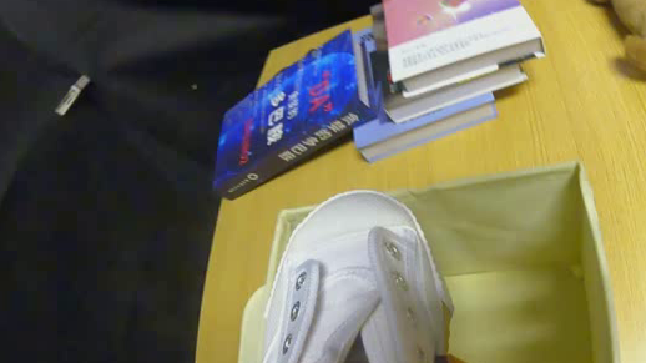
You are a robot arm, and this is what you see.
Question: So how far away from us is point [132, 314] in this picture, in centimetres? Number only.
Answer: 66.0

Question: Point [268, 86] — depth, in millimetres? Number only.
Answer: 569

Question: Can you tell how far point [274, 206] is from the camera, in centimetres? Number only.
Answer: 50.2

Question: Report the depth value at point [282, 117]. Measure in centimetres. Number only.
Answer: 50.3

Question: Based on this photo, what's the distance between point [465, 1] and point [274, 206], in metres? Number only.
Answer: 0.357

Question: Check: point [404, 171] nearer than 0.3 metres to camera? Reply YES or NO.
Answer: NO

